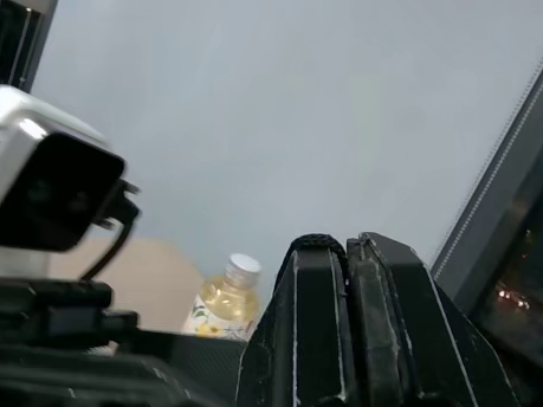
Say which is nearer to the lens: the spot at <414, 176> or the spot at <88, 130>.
Looks like the spot at <88, 130>.
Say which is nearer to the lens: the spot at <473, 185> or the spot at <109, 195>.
Looks like the spot at <109, 195>.
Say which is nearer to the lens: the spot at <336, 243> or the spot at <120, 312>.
Looks like the spot at <336, 243>.
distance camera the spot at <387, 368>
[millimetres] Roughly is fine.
Depth: 61 mm.
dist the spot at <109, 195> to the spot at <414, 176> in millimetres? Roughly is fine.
They're about 514 mm apart.
